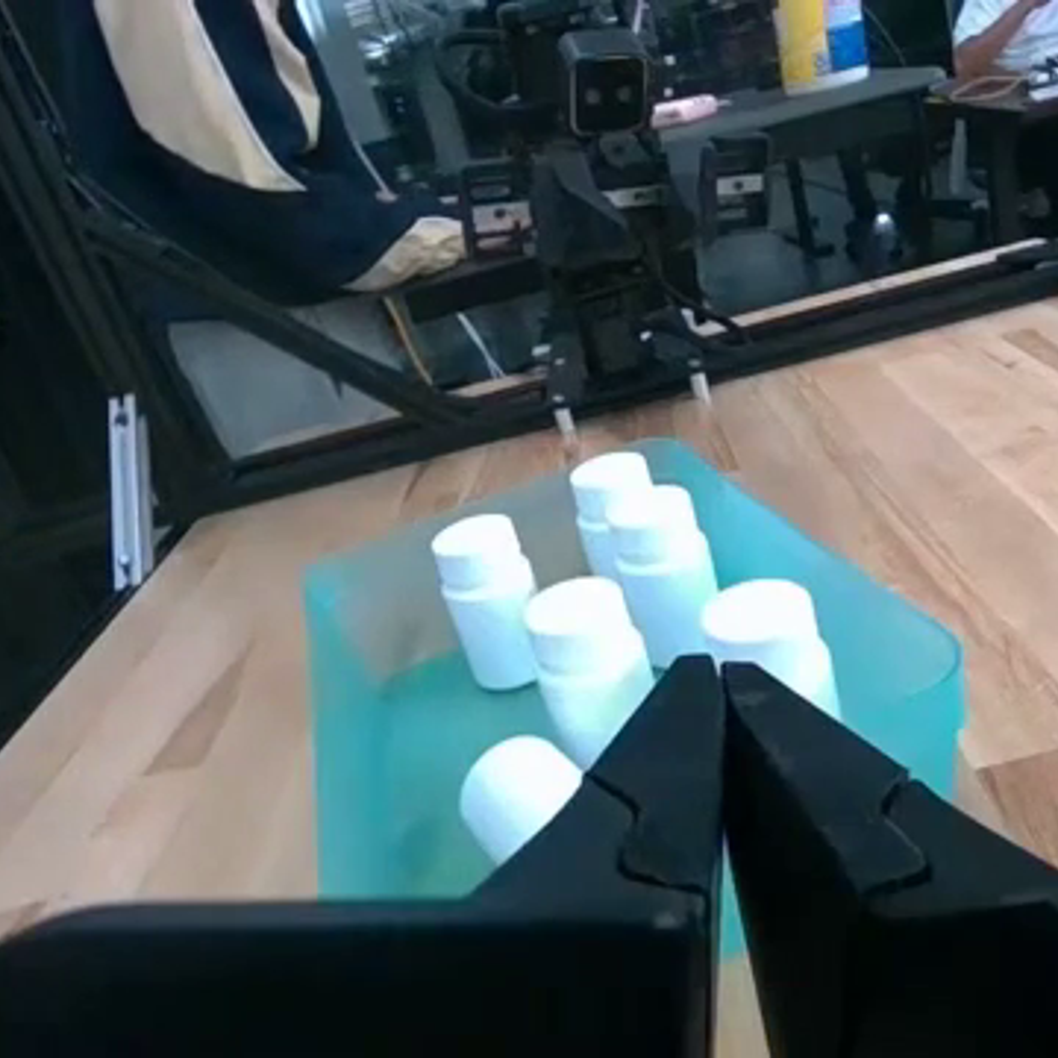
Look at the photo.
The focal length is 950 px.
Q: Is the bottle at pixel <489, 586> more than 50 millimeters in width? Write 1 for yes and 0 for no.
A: 0
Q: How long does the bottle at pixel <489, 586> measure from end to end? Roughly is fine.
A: 77 millimeters.
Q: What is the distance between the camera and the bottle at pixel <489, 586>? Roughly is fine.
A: 401 millimeters.
